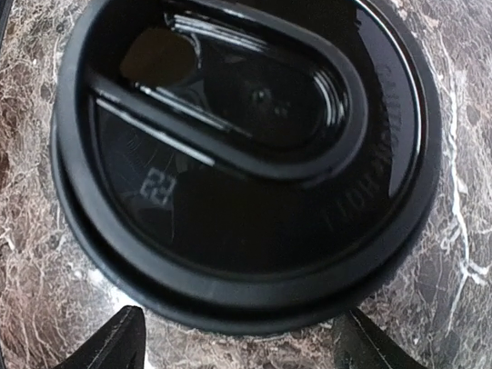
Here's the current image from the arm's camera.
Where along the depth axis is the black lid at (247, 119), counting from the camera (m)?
I'd estimate 0.051 m.
